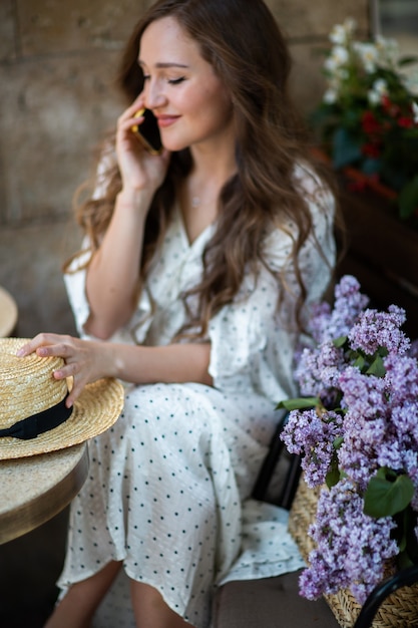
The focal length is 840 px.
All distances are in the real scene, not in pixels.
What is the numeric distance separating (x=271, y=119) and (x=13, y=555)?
6.46ft

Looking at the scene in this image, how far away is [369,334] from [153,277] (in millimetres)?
1027

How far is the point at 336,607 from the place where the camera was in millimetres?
1602

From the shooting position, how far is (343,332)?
183 centimetres

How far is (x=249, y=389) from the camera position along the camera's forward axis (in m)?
2.20

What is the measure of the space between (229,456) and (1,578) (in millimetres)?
1574

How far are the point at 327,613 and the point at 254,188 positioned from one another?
3.43 feet

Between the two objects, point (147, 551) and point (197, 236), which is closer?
point (147, 551)

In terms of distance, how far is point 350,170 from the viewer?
286 centimetres

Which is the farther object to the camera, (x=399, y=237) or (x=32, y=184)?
(x=32, y=184)

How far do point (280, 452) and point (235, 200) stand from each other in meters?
0.67

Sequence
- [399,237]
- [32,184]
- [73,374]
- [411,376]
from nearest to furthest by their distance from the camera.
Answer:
[411,376], [73,374], [399,237], [32,184]

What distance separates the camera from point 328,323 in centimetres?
190

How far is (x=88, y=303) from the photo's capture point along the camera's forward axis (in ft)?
7.58

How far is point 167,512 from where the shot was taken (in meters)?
1.87

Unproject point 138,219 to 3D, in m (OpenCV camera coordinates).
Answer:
(-0.19, -0.26, 2.27)

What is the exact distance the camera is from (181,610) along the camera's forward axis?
185 cm

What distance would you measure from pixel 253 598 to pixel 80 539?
1.43 feet

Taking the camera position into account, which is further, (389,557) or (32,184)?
(32,184)

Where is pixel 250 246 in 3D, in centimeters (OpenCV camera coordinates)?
(11, -17, 217)

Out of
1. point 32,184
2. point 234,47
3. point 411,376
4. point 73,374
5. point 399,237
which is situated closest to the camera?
point 411,376

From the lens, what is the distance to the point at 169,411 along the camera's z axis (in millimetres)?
1925

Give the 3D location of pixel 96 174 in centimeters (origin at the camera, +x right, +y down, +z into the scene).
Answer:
(-34, -42, 252)
